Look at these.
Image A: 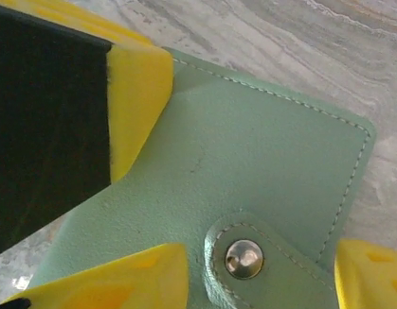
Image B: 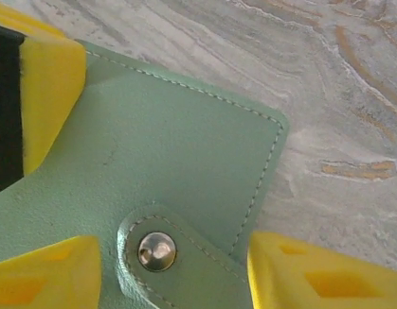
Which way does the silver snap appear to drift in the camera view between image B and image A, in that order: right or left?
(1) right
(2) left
1
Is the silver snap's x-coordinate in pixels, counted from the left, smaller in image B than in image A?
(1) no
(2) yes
2
